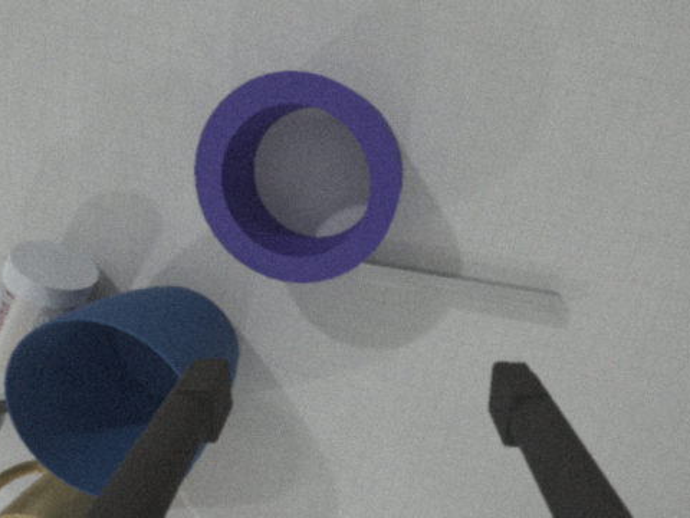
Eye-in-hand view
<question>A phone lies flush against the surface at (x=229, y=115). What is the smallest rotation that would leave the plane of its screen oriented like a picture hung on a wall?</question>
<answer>approximately 90 deg</answer>
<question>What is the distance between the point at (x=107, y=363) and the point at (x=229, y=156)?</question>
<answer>approximately 18.0 cm</answer>
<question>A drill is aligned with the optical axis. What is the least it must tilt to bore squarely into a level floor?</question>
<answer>approximately 18 deg</answer>
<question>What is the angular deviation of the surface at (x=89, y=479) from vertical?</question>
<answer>approximately 1 deg</answer>
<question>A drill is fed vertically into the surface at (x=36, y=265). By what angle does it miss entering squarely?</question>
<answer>approximately 90 deg</answer>
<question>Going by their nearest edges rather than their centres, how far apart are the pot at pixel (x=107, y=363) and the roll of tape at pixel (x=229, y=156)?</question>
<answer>approximately 4.9 cm</answer>
